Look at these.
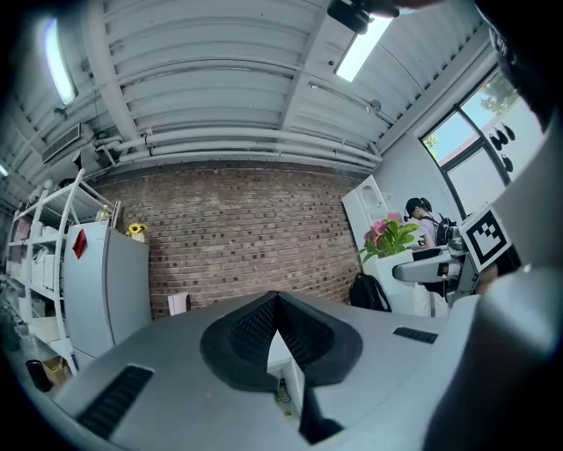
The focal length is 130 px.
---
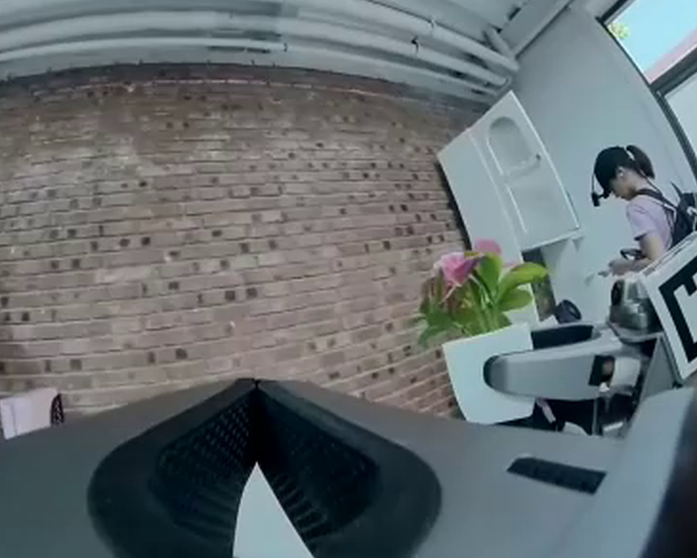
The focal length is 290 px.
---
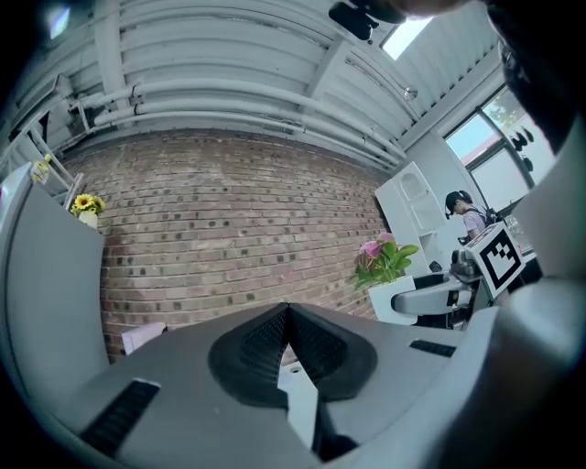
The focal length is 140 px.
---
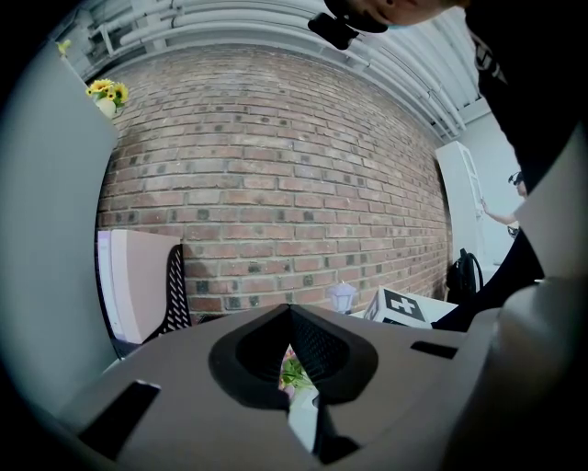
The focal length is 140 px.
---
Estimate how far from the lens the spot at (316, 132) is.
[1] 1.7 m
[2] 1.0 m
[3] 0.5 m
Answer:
3
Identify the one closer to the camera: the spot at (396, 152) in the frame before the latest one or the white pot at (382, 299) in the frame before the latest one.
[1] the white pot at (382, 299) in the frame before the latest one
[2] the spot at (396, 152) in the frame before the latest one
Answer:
1
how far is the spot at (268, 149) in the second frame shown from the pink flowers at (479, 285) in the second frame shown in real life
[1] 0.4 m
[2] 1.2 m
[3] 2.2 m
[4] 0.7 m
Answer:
2
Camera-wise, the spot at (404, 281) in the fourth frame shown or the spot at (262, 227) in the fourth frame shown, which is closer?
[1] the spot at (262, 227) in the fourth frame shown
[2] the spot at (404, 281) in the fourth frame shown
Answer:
1
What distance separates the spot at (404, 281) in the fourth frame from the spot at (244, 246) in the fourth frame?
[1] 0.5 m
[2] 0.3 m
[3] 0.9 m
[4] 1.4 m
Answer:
3
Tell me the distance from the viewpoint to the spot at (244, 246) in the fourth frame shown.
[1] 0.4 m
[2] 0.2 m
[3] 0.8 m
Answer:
1
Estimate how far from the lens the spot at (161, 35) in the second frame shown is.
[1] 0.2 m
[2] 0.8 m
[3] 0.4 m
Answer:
2
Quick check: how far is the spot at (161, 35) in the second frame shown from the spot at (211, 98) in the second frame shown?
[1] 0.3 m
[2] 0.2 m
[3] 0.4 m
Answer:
3
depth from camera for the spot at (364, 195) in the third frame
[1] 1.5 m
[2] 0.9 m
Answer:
1
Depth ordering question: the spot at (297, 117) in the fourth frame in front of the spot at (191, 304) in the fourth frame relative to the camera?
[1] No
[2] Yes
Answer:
1
